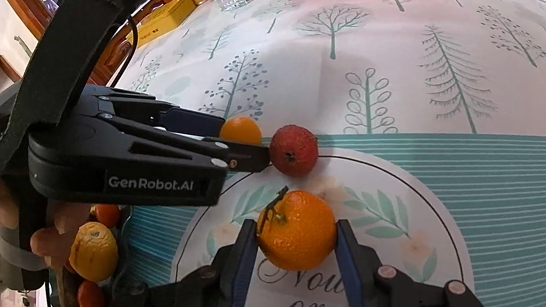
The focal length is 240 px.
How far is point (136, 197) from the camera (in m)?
0.073
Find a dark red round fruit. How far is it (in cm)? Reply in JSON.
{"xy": [293, 148], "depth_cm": 14.7}
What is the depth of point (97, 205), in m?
0.180
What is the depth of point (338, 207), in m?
0.146
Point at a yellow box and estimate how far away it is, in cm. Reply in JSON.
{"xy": [170, 16], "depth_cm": 40.7}
